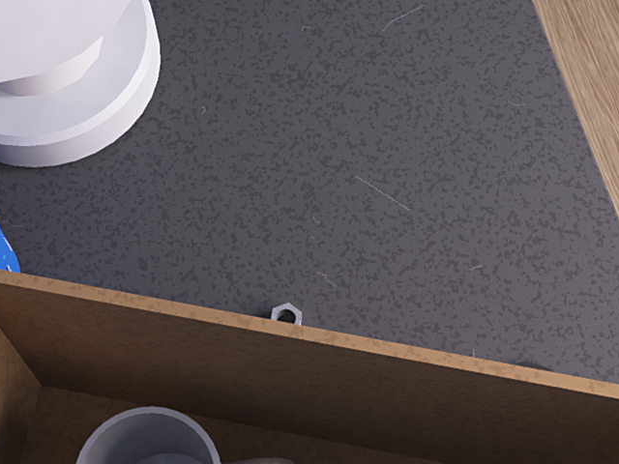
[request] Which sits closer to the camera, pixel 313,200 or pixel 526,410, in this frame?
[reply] pixel 526,410
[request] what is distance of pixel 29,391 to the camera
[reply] approximately 648 millimeters
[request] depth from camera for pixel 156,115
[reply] approximately 736 millimeters
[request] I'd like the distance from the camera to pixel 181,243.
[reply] approximately 704 millimeters
